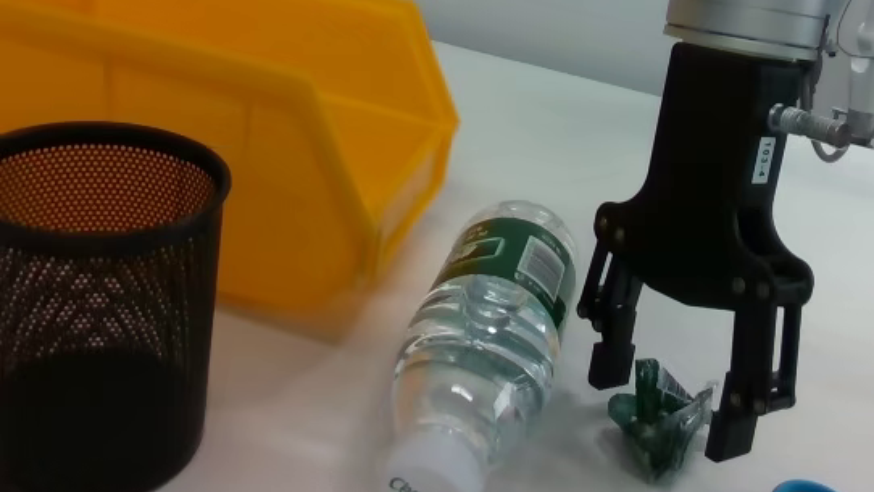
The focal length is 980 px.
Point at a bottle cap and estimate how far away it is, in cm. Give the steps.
Pixel: (436, 473)
Endpoints: (386, 470), (486, 470)
Apparent span = 486 - 386 = 100 px
Physical span ≈ 3.3 cm
Depth = focal length · physical span / apparent span = 980 · 3.3 / 100 = 32.3 cm
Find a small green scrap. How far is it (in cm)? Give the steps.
Pixel: (661, 416)
Endpoints: (613, 397), (690, 438)
Apparent span = √((690 - 613)² + (438 - 397)²) = 87 px
Physical span ≈ 3.4 cm
Depth = focal length · physical span / apparent span = 980 · 3.4 / 87 = 38.3 cm
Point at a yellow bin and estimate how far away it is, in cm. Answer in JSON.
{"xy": [324, 199], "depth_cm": 40.6}
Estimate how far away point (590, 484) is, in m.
0.380
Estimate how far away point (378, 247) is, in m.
0.423
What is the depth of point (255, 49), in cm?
52.6
